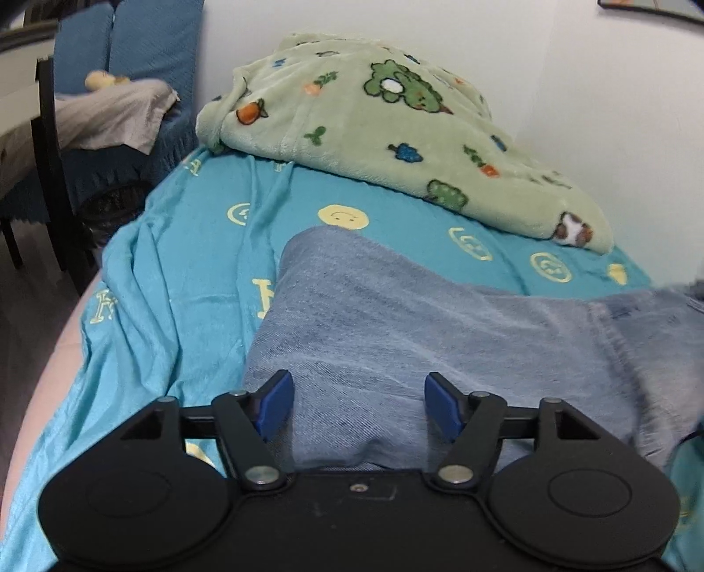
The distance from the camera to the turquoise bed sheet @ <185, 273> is 11.4 in.
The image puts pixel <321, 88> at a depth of 20.5 in.
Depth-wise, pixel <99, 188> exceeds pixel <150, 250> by 13.4 in.
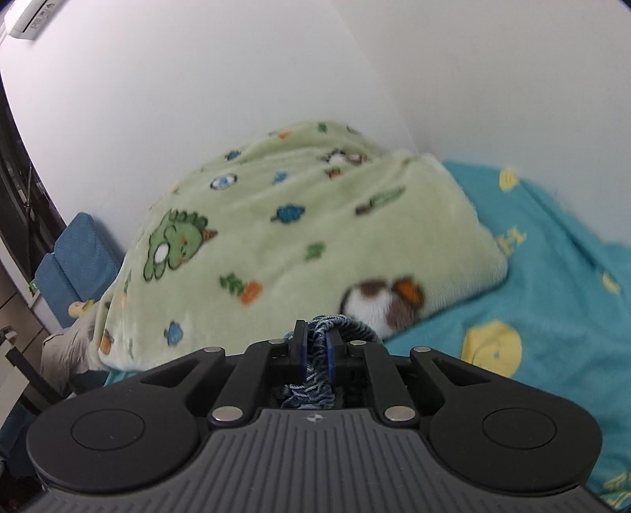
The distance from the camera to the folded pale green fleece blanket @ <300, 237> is 17.6 in.
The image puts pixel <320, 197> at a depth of 20.2 in.
